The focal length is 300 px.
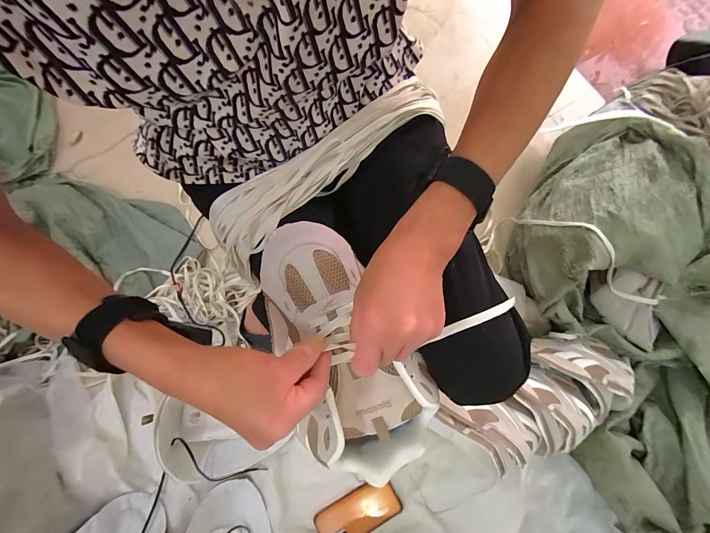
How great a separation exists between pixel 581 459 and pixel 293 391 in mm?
653

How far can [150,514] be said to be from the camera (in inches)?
23.14

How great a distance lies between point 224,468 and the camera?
1.897ft

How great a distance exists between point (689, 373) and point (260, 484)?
0.832 m

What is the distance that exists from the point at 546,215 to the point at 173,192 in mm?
796

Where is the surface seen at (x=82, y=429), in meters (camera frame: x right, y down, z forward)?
(-0.537, 0.321, 0.598)

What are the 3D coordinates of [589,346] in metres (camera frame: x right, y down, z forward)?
(0.426, 0.144, 0.551)

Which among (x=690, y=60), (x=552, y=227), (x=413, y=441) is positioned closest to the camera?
(x=413, y=441)

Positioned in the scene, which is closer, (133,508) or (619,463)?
(619,463)

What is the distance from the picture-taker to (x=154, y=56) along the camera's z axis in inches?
8.17

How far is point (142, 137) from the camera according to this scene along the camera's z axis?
0.330m

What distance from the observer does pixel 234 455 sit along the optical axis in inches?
23.60

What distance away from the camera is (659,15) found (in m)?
0.856

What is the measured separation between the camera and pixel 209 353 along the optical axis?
203mm

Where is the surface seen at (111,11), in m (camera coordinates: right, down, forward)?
(-0.140, -0.147, 0.175)

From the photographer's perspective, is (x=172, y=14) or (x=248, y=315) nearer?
(x=172, y=14)

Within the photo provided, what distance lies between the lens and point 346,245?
34.1cm

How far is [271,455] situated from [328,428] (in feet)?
1.438

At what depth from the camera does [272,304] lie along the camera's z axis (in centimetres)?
33.5

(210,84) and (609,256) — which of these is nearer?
(210,84)

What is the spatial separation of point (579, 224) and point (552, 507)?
491 millimetres

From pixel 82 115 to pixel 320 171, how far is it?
2.705ft

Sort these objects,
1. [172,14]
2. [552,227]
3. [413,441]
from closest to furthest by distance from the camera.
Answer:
[172,14]
[413,441]
[552,227]
